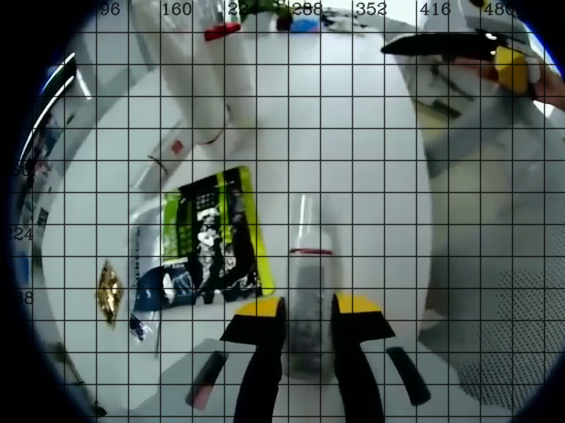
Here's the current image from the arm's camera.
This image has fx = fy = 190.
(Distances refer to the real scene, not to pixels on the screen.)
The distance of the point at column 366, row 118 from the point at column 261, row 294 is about 228 millimeters.
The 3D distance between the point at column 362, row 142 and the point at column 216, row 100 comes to 152 millimeters.
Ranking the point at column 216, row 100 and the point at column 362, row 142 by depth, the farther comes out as the point at column 362, row 142.
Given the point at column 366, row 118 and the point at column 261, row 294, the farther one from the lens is the point at column 366, row 118.
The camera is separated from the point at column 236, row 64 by 120 millimeters.
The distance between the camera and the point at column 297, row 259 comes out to 107 millimeters.
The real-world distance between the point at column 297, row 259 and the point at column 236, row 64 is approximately 173 millimeters.
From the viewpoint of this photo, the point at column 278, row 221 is 149 millimeters away.
